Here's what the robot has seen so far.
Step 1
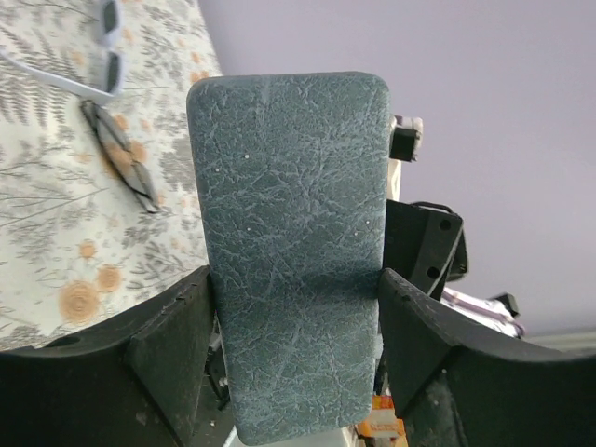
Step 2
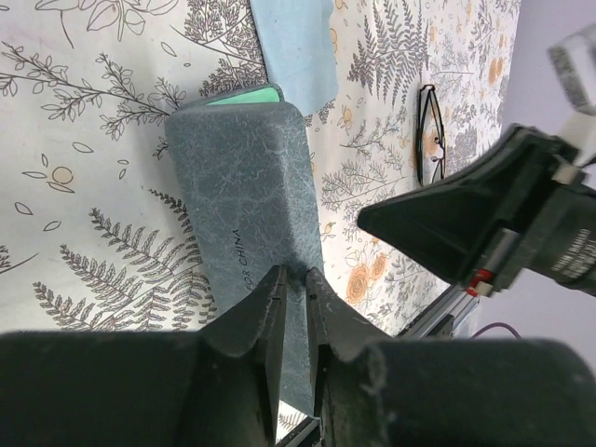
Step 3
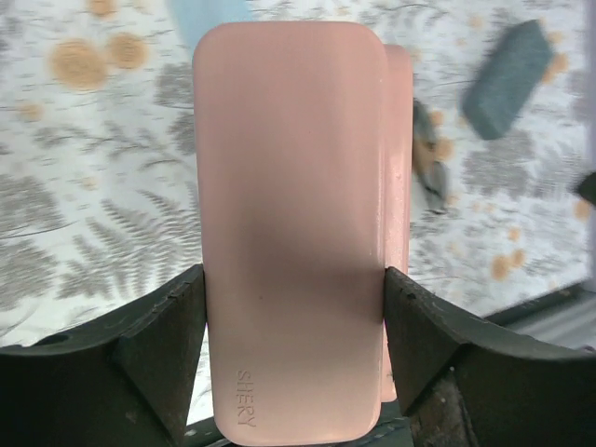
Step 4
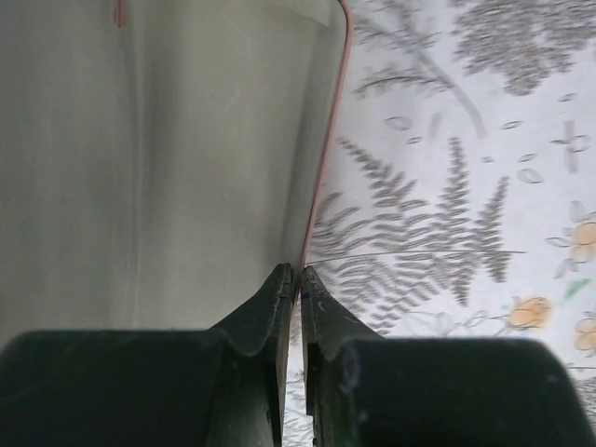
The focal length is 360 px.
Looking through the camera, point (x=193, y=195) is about six inches away.
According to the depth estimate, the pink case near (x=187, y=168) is five inches from the camera.
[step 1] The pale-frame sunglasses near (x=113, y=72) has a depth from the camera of seventeen inches.
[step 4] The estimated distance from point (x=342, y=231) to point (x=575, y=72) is four inches.
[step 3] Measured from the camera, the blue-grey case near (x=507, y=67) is eighteen inches away.
